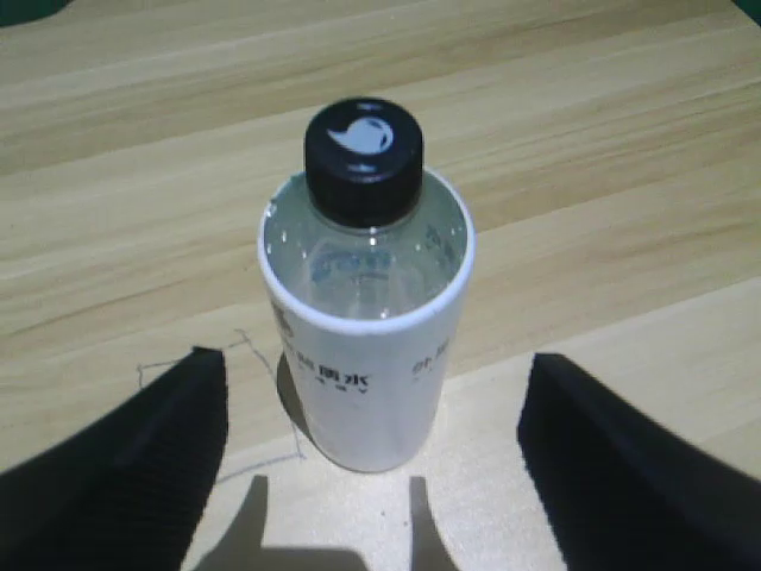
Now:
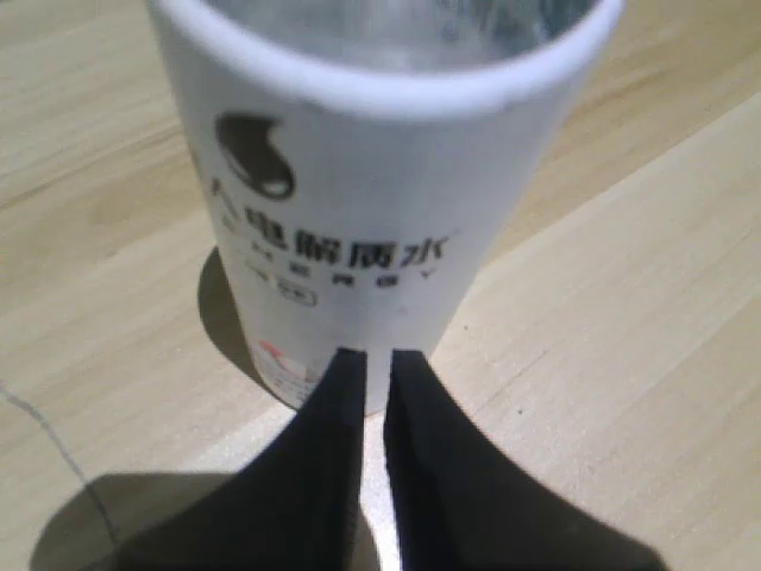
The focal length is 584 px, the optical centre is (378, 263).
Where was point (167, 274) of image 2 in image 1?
hidden
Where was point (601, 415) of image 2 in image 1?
hidden
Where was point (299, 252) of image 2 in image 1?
moved
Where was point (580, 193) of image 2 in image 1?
[653, 302]
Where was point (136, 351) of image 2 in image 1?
hidden
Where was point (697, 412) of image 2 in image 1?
hidden
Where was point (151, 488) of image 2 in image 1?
hidden
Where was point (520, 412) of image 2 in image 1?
hidden
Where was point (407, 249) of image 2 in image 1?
moved
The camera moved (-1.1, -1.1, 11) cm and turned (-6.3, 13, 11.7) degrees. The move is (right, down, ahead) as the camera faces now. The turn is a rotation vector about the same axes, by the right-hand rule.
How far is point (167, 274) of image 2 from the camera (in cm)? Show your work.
Same point in image 1: hidden, so can't triangulate
Estimated depth ≈ 21.6 cm
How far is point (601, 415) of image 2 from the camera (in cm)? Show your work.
Same point in image 1: hidden, so can't triangulate
Estimated depth ≈ 20.7 cm
